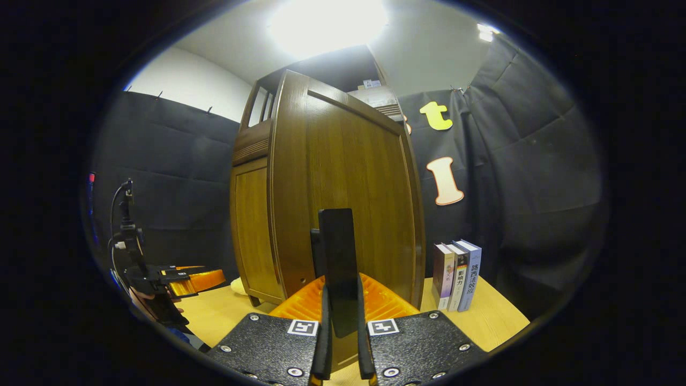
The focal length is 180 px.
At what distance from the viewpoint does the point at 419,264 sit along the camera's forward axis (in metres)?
0.310

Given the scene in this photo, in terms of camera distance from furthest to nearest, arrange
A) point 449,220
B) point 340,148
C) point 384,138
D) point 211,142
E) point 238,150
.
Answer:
1. point 211,142
2. point 449,220
3. point 238,150
4. point 384,138
5. point 340,148

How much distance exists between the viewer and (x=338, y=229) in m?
0.128

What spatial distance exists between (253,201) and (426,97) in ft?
4.323

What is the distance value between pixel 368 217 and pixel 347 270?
0.381ft

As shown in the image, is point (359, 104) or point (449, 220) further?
point (449, 220)

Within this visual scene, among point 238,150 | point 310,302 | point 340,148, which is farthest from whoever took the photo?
point 238,150

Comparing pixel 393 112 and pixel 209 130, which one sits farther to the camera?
pixel 209 130

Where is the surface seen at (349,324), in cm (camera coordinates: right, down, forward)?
(0.5, 13.1, 11.6)

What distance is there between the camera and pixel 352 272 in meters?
0.127

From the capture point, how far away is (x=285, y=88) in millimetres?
162

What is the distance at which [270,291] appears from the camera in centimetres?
40.9

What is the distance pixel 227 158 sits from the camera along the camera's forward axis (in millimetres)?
1190

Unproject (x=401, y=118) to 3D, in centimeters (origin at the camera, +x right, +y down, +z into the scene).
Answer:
(12.7, -19.8, 33.1)

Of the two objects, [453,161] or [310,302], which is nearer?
[310,302]

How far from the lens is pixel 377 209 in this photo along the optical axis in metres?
0.248

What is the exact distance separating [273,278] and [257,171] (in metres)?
0.351

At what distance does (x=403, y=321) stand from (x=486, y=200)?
92.3cm

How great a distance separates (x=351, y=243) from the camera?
0.131 m

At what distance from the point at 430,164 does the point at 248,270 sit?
1031mm

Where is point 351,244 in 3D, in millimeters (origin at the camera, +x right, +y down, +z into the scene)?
(6, 42, 131)

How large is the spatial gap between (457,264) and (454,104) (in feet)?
3.679

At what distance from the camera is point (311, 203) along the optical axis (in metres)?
0.173
